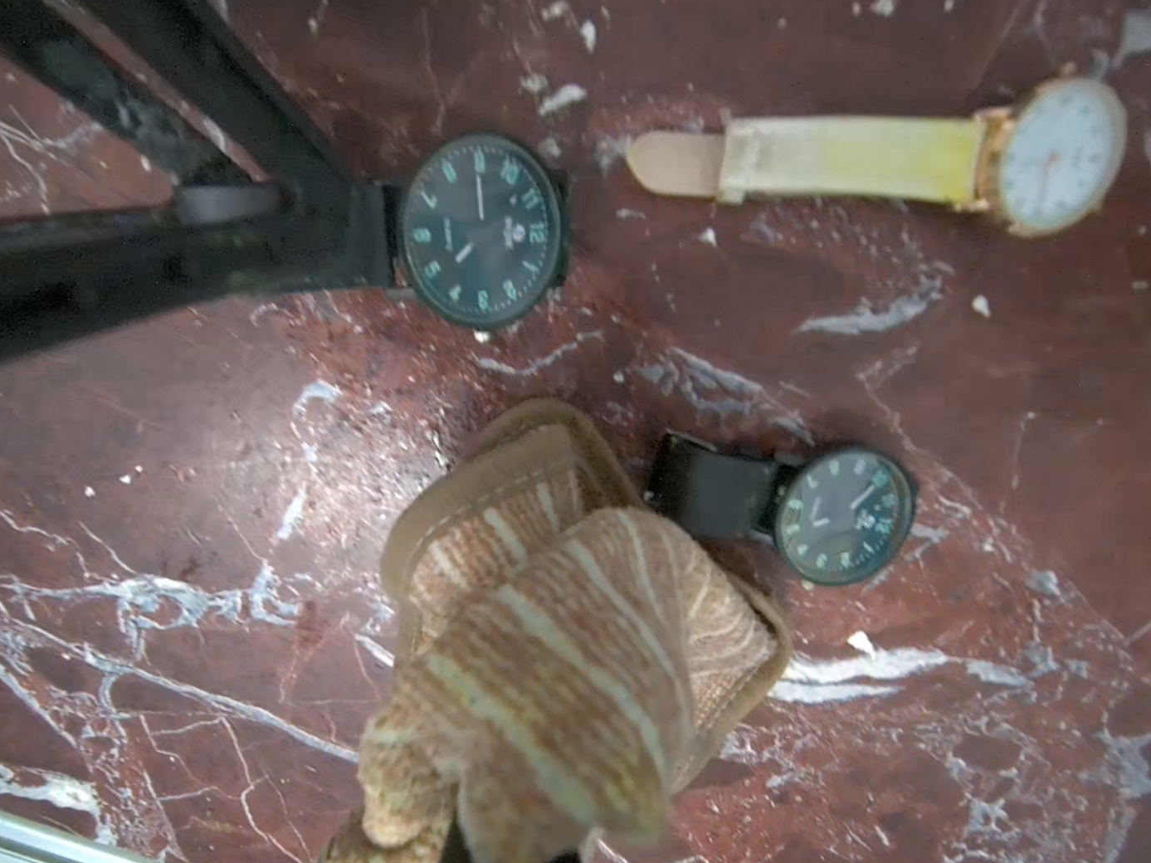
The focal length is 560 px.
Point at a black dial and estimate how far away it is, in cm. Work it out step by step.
Pixel: (482, 212)
Edge pixels: (401, 233), (561, 229)
Span in the image = √((561 - 401)² + (233 - 229)²) = 160 px
Physical span ≈ 3.7 cm
Distance = focal length × physical span / span in the image = 560 × 3.7 / 160 = 12.9 cm
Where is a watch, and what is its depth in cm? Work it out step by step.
Pixel: (831, 509)
Edge pixels: (647, 501), (912, 520)
Span in the image = √((912 - 647)² + (520 - 501)²) = 266 px
Physical span ≈ 7.7 cm
Distance = focal length × physical span / span in the image = 560 × 7.7 / 266 = 16.2 cm
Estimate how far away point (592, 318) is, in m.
0.161
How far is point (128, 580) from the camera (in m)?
0.203
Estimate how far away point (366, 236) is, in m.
0.136
